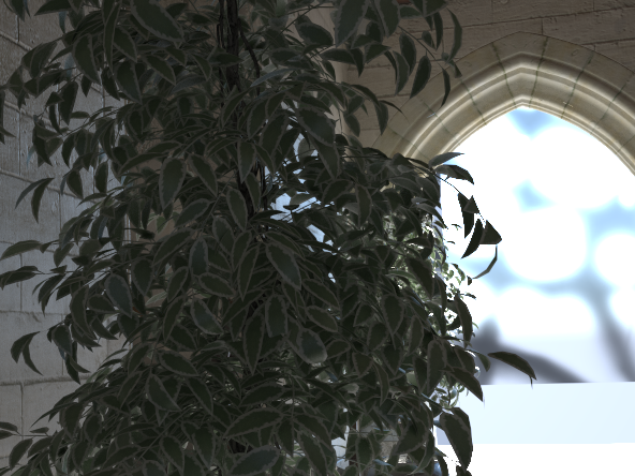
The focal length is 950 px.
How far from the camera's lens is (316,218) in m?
1.43

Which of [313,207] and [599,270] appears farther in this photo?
[599,270]

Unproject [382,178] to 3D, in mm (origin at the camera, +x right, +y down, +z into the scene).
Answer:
(97, -88, 1430)

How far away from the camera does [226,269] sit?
1.13 metres

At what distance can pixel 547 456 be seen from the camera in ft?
24.0

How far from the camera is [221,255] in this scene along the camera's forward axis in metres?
1.14

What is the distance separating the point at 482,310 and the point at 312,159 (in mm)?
6291

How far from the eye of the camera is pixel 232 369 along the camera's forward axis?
142 cm

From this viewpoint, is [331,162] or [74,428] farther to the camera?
[331,162]

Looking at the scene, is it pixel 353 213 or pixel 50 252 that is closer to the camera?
pixel 353 213

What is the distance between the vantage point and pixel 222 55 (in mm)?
1277

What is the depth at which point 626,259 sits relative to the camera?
7.17m

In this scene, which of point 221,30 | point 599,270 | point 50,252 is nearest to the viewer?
point 221,30

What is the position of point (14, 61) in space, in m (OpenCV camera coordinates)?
(-0.61, -0.36, 1.92)

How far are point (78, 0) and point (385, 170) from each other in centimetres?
53

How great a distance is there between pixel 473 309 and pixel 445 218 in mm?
746

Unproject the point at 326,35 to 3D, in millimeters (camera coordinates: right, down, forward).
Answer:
(13, -295, 1410)

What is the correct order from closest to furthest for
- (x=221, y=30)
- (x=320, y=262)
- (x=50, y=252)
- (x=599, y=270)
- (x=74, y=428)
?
(x=74, y=428) < (x=320, y=262) < (x=221, y=30) < (x=50, y=252) < (x=599, y=270)

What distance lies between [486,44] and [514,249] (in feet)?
7.01

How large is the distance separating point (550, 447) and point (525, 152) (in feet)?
8.16

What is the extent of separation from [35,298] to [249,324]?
37.7 inches

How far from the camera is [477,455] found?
296 inches

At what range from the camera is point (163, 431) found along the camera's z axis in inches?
44.7
